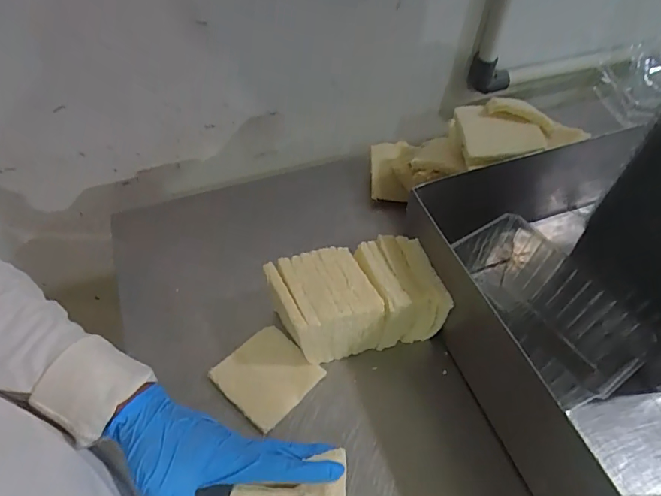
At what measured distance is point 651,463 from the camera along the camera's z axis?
18.84 inches

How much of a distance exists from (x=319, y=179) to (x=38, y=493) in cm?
55.8

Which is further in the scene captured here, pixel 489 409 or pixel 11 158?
pixel 11 158

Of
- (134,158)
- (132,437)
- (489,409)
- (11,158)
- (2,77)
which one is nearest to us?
(132,437)

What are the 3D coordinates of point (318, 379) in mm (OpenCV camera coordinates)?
(-14, 148, 517)

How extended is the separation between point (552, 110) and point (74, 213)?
976mm

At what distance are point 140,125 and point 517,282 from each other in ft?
1.978

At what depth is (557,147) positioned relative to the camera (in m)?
0.553

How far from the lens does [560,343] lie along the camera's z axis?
0.558 m

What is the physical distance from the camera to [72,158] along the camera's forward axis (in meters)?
0.723

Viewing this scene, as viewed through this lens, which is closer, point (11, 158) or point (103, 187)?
point (11, 158)

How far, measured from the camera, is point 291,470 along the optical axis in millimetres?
362

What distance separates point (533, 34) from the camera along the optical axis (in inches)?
31.98

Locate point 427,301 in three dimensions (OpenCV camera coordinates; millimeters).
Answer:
(105, 58, 497)

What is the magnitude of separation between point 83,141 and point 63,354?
44.3 cm

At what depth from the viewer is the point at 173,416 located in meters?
0.388

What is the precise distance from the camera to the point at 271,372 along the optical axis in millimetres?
517

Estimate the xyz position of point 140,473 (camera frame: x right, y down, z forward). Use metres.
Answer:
(-0.146, 0.173, 0.354)

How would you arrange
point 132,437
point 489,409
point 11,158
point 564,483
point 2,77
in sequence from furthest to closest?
1. point 11,158
2. point 2,77
3. point 489,409
4. point 564,483
5. point 132,437

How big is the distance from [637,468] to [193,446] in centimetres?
44.4

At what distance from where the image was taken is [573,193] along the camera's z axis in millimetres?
648

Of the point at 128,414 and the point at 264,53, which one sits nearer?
the point at 128,414

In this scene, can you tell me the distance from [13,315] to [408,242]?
15.20 inches
